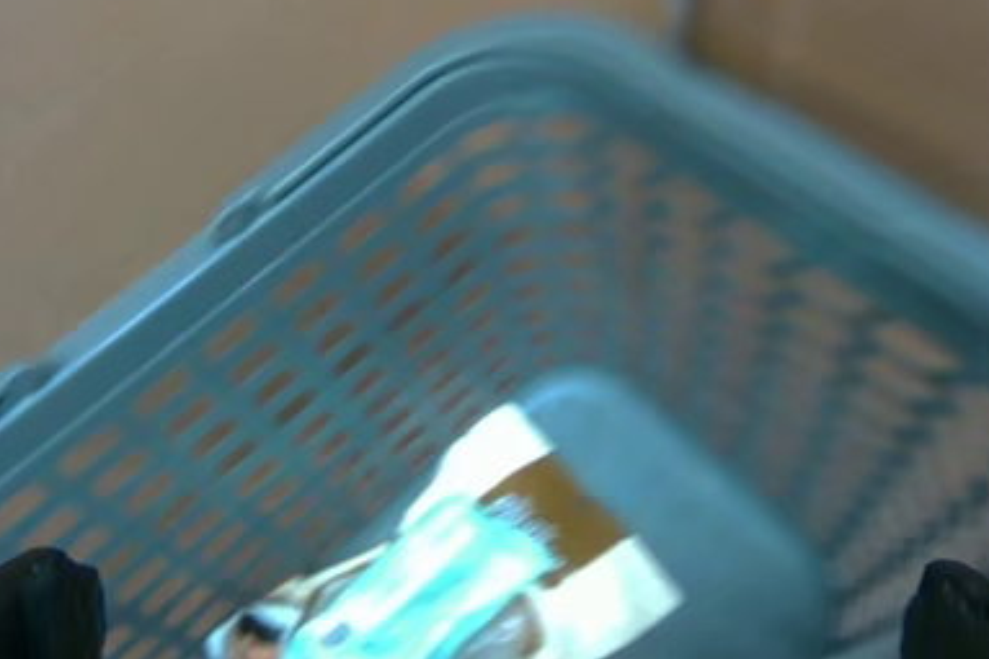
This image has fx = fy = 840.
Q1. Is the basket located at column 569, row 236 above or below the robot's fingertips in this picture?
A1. Above.

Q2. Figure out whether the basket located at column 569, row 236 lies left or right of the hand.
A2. Right.

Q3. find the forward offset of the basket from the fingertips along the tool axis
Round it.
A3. About 34 centimeters.

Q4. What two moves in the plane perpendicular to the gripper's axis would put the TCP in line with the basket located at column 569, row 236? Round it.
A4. Right 4 centimeters, down 9 centimeters.

